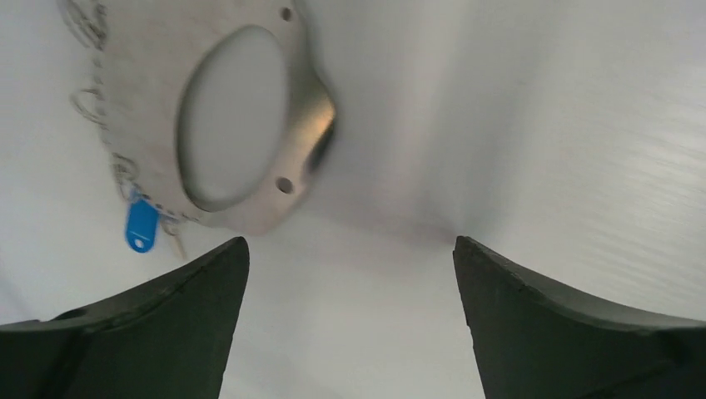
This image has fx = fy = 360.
the point at (310,165) depth from viewpoint (mm) ... 162
line length the point at (344,356) to the blue-headed key located at (141,226) (mm) ... 158
distance the point at (592,380) to the point at (604,232) (mm) ... 78
the blue-headed key located at (141,226) depth estimate (mm) ... 222
distance from the point at (181,128) to the point at (310,165) (mm) ... 76
farther item, the point at (344,356) vs the point at (592,380) ... point at (344,356)
the point at (181,128) camera depth (mm) ... 183
further back: the point at (499,83) or the point at (624,18) ... point at (499,83)
